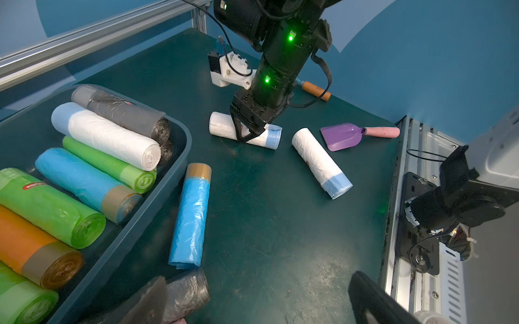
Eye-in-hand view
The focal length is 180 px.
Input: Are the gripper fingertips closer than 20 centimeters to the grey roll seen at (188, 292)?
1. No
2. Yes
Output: 2
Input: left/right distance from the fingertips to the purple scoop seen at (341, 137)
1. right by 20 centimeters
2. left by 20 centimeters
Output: 1
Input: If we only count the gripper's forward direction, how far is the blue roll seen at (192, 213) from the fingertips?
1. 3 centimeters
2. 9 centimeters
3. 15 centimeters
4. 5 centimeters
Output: 3
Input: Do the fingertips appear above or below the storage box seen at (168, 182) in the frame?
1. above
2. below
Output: 2
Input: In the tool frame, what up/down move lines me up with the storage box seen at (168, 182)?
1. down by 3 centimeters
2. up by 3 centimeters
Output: 1
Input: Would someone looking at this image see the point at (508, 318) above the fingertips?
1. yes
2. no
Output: 2
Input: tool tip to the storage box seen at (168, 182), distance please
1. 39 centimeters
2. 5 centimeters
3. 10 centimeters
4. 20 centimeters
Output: 4
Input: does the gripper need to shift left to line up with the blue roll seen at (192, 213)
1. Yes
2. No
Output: 1
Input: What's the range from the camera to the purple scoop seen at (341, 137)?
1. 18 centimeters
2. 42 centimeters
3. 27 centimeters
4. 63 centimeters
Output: 2
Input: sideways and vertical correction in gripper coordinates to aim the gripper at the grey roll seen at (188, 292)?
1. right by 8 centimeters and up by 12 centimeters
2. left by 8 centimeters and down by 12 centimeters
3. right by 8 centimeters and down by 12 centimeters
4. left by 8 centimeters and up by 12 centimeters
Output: 2
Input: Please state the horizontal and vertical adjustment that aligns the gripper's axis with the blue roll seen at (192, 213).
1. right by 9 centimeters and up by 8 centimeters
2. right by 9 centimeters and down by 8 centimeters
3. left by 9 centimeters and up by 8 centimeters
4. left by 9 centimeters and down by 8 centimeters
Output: 4
